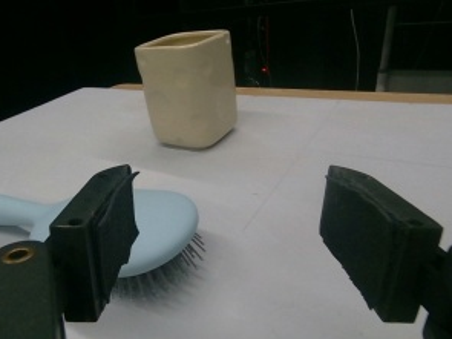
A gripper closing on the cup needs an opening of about 97 millimetres.
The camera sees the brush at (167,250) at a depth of 170 millimetres.
